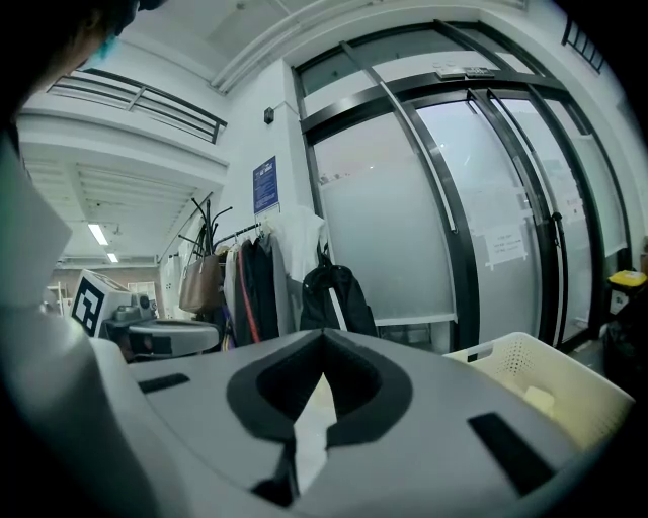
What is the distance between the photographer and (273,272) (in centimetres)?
76.5

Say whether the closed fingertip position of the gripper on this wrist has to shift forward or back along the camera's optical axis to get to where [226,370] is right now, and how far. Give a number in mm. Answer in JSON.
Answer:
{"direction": "back", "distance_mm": 59}

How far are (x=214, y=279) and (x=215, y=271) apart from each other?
44mm

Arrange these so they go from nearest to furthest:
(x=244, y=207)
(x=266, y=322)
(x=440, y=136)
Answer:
(x=266, y=322), (x=440, y=136), (x=244, y=207)

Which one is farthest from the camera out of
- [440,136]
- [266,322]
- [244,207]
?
[244,207]

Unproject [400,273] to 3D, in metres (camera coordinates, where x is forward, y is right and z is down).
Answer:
(1.033, 0.553, 0.141)

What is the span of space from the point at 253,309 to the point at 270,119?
166.2 centimetres

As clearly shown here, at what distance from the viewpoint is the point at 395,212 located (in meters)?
1.046

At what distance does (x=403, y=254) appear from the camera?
1.024m

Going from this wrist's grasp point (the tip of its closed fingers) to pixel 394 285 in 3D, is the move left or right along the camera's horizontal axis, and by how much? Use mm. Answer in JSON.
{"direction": "right", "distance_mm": 523}

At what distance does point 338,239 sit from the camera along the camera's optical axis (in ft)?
4.134

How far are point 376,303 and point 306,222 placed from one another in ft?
2.619

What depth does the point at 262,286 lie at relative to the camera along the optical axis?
74.7cm

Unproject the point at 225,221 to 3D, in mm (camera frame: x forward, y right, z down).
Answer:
(1463, -1061, -357)

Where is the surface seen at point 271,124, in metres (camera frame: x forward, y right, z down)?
(1.194, -0.511, -1.272)

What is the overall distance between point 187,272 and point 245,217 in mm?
708

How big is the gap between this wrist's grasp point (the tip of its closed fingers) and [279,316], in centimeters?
64.5

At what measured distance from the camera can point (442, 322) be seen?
35.43 inches

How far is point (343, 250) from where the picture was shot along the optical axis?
123.9 cm

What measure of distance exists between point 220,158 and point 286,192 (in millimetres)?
1256

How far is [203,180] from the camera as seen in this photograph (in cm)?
139.2

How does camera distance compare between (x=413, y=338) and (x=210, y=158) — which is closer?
(x=413, y=338)

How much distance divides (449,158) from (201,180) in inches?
93.97

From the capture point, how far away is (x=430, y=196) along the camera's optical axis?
0.921 meters

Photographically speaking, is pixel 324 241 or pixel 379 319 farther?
pixel 379 319

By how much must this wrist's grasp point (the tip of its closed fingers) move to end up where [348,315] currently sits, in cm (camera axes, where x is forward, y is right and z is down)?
(49.4, 11.0, 19.9)

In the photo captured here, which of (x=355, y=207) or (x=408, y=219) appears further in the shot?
(x=355, y=207)
